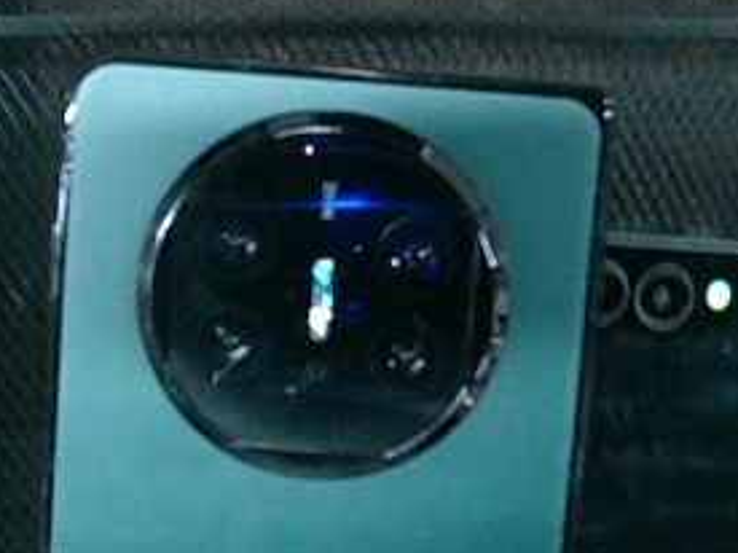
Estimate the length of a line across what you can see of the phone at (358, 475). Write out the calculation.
Physical span ~ 6.8 cm
Edge pixels: (56, 460), (570, 486)
Span in pixels = sqrt((570 - 56)**2 + (486 - 460)**2) = 515 px
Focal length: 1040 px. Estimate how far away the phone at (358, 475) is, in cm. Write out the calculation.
Distance = focal length * physical span / span in pixels = 1040 * 6.8 / 515 = 13.7 cm
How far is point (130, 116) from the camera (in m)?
0.132
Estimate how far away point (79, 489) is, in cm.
13.7
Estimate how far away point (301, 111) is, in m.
0.131
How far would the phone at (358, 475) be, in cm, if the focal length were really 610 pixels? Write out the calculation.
Distance = focal length * physical span / span in pixels = 610 * 6.8 / 515 = 8.1 cm
